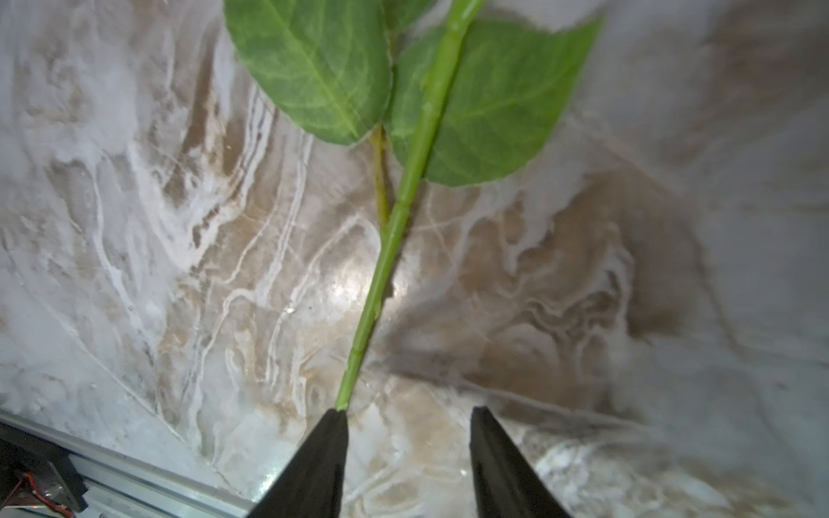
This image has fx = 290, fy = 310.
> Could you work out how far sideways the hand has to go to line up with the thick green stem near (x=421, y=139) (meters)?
right: 0.003 meters
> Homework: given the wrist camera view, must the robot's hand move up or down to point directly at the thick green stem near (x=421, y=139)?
up
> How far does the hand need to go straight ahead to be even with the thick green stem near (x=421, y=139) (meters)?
0.017 meters
